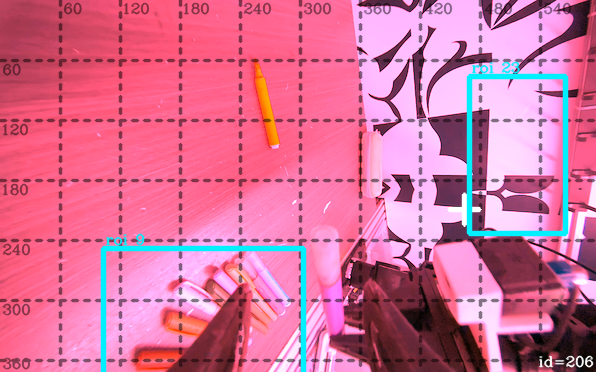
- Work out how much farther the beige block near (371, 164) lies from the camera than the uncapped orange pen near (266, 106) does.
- 269 mm
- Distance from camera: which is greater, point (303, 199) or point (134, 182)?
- point (303, 199)
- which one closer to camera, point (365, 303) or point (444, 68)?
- point (365, 303)
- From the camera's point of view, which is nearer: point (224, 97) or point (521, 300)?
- point (521, 300)
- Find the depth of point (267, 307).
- 321 mm
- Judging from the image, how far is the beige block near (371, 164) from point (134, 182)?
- 519 mm
